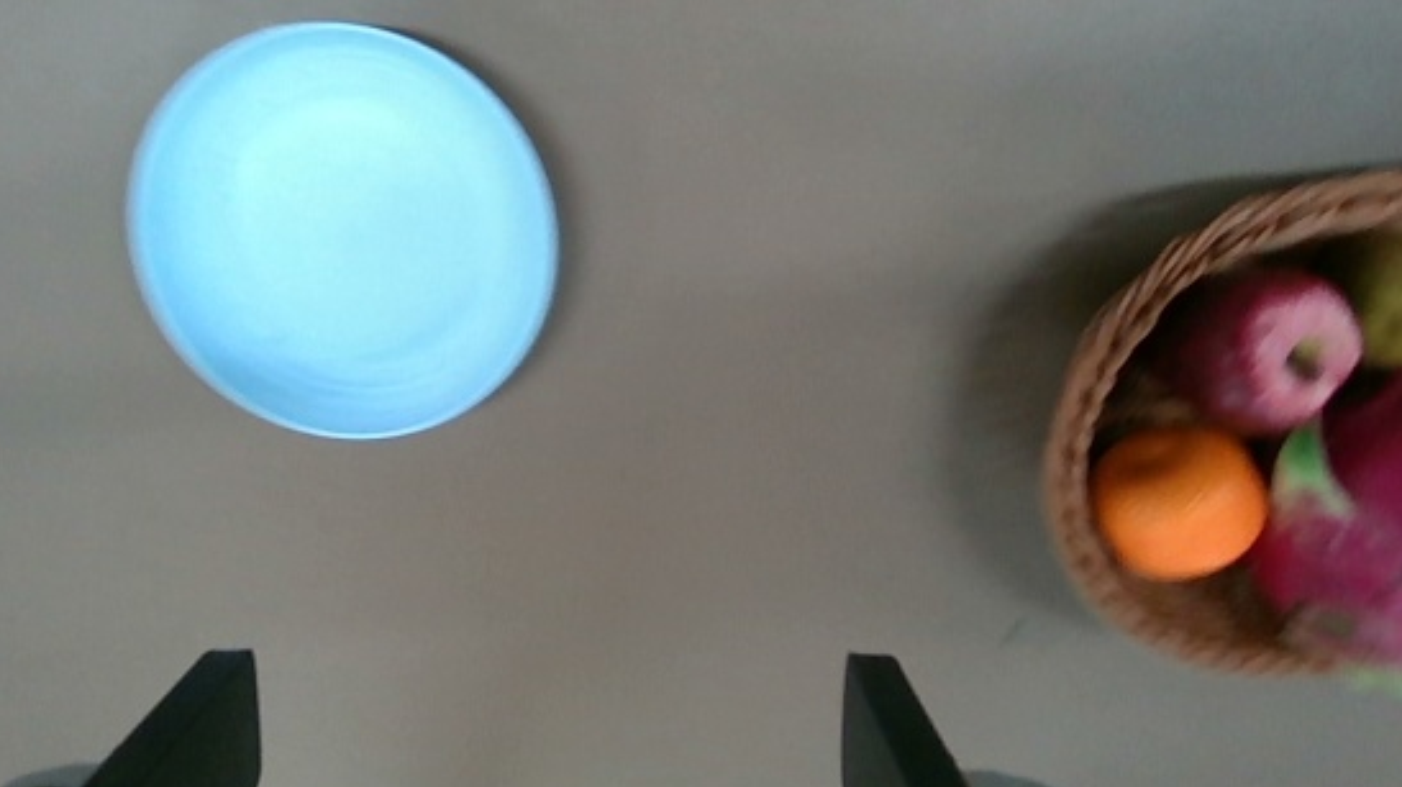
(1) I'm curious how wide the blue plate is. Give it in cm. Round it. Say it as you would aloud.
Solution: twenty centimetres
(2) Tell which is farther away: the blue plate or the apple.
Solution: the blue plate
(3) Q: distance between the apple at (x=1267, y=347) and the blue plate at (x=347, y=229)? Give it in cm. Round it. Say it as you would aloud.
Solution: forty-one centimetres
